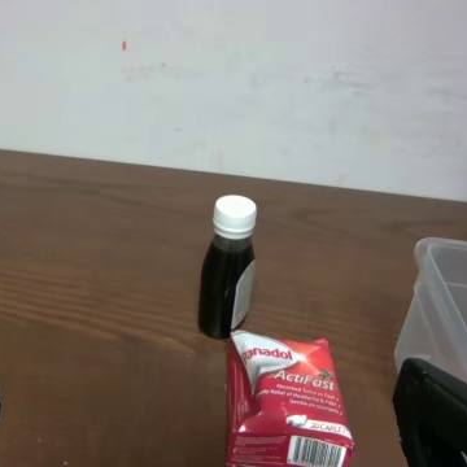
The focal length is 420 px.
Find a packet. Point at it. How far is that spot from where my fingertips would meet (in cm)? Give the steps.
Where the fingertips would meet: at (181, 383), depth: about 9.5 cm
Packet: at (288, 420), depth: about 23.7 cm
Ahead = object depth - fingertip depth = 23.7 - 9.5 = 14.2 cm
Right of the fingertips: about 5.9 cm
Down from the fingertips: about 7.2 cm
Total distance = sqrt(ahead^2 + right^2 + down^2) = sqrt(14.2^2 + 5.9^2 + 7.2^2) = 17.0 cm
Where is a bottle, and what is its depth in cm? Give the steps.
Location: (227, 273)
Edges: (204, 263), (253, 270)
Size in the image = sqrt((253 - 204)^2 + (270 - 263)^2) = 49 px
Real size: about 3.7 cm
Distance from the camera = focal length * real size / size in the image = 420 * 3.7 / 49 = 31.7 cm
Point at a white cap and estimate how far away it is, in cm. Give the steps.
Location: (236, 209)
Edges: (234, 195), (234, 238)
Size in the image = 238 - 195 = 43 px
Real size: about 3.1 cm
Distance from the camera = focal length * real size / size in the image = 420 * 3.1 / 43 = 30.3 cm
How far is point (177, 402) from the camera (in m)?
0.287
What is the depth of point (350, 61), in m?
0.517
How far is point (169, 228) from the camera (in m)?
0.484
